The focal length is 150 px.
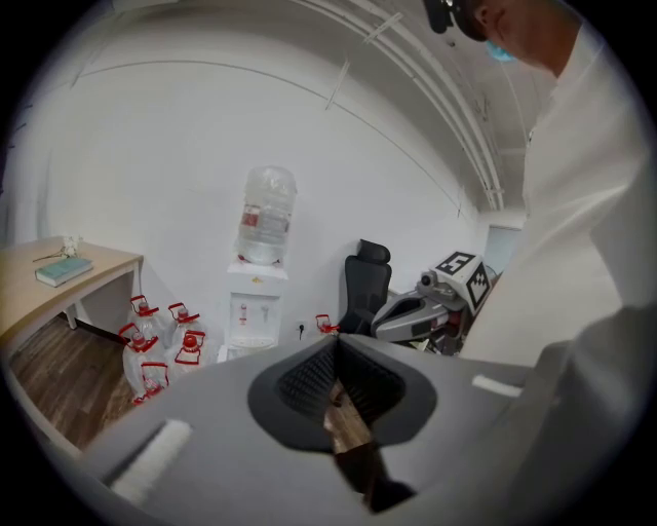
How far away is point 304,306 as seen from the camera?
114.7 centimetres

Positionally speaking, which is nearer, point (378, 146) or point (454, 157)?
point (378, 146)

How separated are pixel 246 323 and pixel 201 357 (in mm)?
278

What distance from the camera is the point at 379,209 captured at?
1301mm

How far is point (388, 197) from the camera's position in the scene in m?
1.33

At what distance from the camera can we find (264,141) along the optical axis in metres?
0.81

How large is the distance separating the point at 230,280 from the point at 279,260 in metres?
0.30

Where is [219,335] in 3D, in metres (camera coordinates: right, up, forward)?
(-0.761, -0.513, 0.866)

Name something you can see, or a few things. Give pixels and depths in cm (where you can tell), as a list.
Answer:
- dispenser [253, 308]: 71.9 cm
- clear bottle [268, 216]

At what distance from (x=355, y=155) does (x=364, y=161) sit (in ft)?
0.33

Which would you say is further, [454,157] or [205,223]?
[454,157]

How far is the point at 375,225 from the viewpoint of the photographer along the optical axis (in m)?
1.31

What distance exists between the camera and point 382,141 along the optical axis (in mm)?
1197

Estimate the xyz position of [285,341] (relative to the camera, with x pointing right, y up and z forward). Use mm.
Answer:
(-352, -645, 1125)

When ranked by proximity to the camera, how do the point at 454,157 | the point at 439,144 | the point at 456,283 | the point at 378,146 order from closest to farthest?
the point at 456,283 → the point at 378,146 → the point at 439,144 → the point at 454,157

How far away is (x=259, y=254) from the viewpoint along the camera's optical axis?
73.0 centimetres

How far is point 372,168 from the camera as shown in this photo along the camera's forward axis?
1.20 m

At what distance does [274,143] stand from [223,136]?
1.101ft
